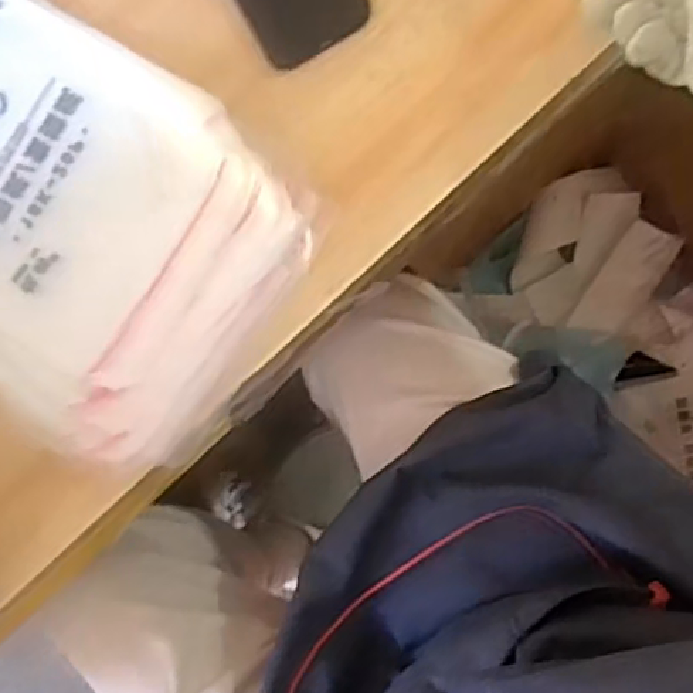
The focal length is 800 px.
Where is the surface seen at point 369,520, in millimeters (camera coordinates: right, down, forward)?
(15, 116, 520)

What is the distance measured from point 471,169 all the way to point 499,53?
7.6cm

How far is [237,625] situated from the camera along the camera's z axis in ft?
1.89

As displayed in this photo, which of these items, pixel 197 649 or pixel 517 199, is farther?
pixel 517 199

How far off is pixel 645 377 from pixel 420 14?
0.76 m

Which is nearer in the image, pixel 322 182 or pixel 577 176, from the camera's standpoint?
pixel 322 182

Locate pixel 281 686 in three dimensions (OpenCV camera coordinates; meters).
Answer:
(-0.043, 0.226, 0.505)

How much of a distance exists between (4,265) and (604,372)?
875 millimetres

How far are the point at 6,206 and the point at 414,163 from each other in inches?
10.91

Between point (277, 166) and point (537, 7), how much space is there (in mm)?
193

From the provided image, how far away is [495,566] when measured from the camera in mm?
496

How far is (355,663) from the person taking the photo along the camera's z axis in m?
0.53

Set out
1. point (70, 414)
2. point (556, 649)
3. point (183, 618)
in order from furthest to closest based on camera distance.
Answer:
point (183, 618) → point (70, 414) → point (556, 649)

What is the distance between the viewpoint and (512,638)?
0.42 metres

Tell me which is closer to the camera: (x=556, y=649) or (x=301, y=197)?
(x=556, y=649)

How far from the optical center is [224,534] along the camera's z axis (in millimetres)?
862

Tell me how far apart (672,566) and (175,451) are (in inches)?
12.40

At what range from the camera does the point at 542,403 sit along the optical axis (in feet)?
1.74

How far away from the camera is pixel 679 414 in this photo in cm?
114.7

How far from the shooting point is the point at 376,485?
0.52 m

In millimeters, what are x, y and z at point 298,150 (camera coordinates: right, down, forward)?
(-31, -123, 534)

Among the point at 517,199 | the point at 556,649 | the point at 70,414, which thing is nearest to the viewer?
the point at 556,649

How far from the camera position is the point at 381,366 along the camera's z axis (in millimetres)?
590
